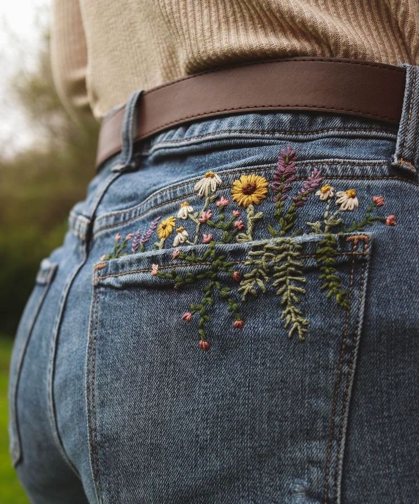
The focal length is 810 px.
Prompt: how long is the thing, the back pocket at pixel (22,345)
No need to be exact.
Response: 15 cm.

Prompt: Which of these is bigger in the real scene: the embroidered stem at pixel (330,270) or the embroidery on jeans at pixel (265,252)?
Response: The embroidery on jeans.

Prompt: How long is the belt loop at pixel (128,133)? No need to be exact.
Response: 5 cm.

